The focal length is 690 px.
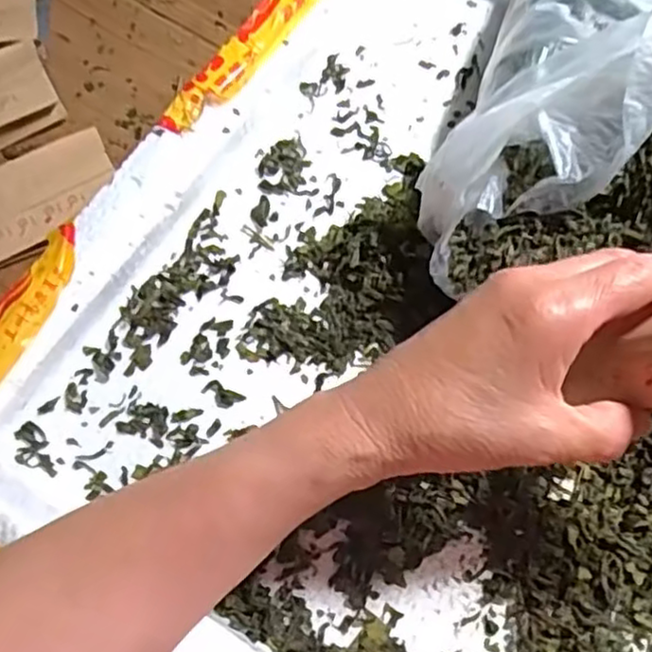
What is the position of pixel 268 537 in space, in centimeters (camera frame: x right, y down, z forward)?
(-2.3, 8.5, 26.8)

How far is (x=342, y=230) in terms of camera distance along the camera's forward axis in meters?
0.387

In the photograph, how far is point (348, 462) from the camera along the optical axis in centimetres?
25.6

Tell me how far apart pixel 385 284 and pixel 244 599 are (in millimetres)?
173

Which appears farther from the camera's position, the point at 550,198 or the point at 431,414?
the point at 550,198

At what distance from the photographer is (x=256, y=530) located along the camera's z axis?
26.1cm

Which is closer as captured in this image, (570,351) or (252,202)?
(570,351)

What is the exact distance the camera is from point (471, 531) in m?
0.333

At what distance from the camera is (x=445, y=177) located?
13.16 inches

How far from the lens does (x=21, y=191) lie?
1.308ft

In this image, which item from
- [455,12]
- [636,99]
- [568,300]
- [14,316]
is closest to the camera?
[568,300]

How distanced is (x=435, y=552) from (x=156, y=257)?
0.211m

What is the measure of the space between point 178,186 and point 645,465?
27.8 cm

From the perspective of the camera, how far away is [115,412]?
0.352m

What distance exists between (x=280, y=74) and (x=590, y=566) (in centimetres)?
30.9

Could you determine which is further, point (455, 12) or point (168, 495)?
point (455, 12)

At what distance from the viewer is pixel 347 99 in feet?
1.392

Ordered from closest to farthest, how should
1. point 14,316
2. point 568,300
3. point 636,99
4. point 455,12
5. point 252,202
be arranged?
point 568,300 < point 636,99 < point 14,316 < point 252,202 < point 455,12

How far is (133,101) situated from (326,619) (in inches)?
12.86

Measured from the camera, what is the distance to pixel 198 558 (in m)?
0.255

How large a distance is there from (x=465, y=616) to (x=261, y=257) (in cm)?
21.3

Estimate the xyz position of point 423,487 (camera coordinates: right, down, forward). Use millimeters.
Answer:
(48, 81, 338)

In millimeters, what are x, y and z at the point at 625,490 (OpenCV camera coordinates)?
(148, 82, 339)
